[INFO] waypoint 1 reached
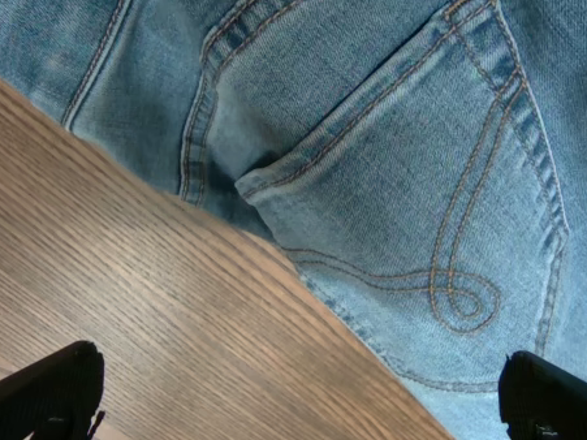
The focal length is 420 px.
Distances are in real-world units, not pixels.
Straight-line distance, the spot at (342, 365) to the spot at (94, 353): 17.6 centimetres.
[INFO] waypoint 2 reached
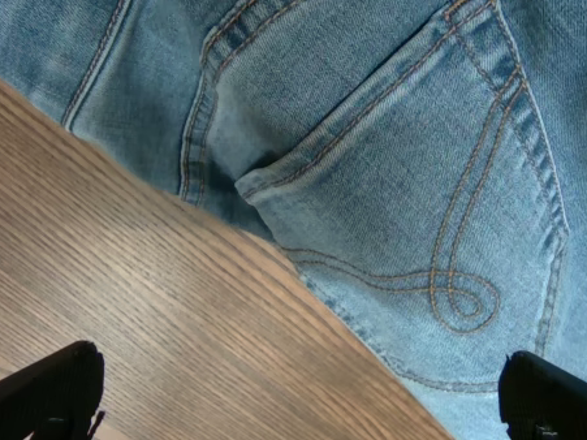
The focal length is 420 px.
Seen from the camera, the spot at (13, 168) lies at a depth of 20.7 centimetres.
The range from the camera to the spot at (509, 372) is 9.2 centimetres.
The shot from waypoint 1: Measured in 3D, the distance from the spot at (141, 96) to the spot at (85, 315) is 13.6 centimetres.
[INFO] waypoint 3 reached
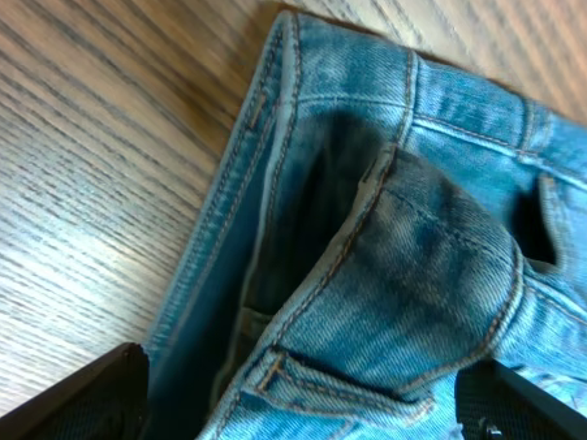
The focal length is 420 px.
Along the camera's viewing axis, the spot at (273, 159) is 13.0 centimetres out.
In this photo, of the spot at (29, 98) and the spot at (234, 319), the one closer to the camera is the spot at (29, 98).
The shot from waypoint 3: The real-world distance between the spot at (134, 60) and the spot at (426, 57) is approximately 8.7 centimetres.
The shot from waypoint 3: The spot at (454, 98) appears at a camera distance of 13.5 centimetres.
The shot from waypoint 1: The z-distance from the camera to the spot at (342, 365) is 24.5 centimetres.
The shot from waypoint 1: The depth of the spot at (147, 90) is 15.8 centimetres.
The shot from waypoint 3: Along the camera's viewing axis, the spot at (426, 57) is 13.2 centimetres out.
